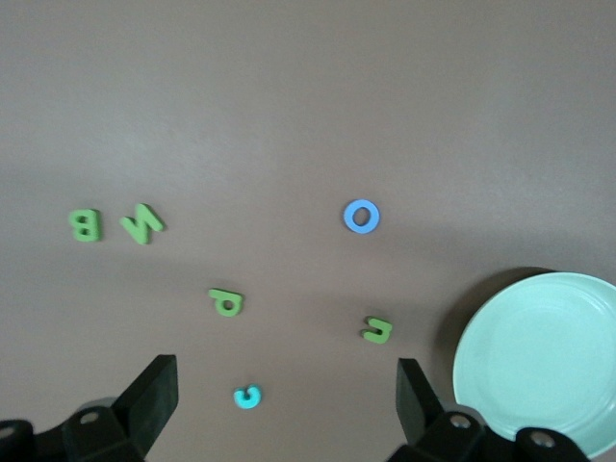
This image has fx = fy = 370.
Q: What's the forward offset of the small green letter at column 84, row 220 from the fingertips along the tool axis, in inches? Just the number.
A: 8.1
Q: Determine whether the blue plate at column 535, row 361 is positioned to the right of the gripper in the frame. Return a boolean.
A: True
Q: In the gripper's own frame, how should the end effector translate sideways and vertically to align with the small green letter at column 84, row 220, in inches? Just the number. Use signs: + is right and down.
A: [-8.4, -2.3]
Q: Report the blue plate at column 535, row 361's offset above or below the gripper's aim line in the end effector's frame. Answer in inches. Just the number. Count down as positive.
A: 3.4
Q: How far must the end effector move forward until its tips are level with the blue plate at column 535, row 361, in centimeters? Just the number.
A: 21.0
